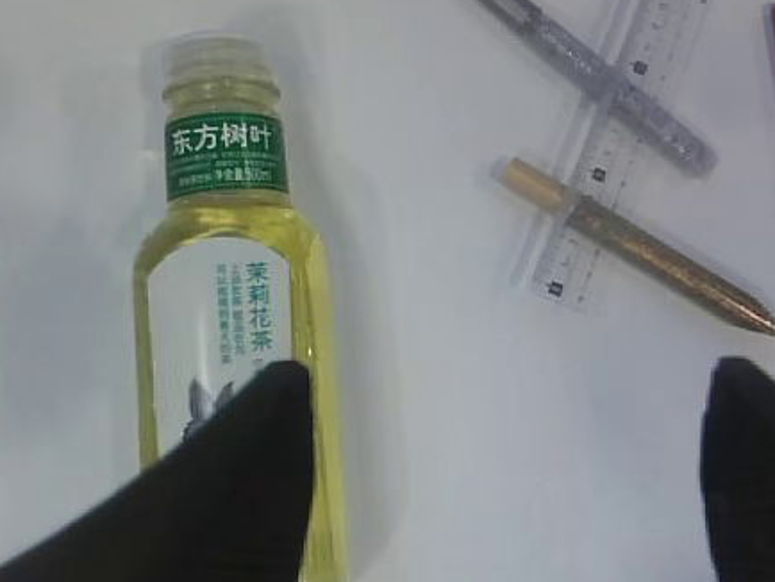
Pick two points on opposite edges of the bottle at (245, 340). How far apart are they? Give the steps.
True size ≈ 6.1 cm
Edge pixels: (138, 346), (330, 336)
Size in pixels = √((330 − 138)² + (346 − 336)²) = 192 px
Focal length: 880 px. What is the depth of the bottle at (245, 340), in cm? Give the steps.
Distance from the camera = focal length × true size / size in pixels = 880 × 6.1 / 192 = 28.0 cm
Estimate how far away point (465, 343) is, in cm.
34.7
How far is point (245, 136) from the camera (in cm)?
30.1
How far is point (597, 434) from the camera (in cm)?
34.8
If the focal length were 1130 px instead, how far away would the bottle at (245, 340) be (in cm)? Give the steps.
Distance from the camera = focal length × true size / size in pixels = 1130 × 6.1 / 192 = 35.9 cm
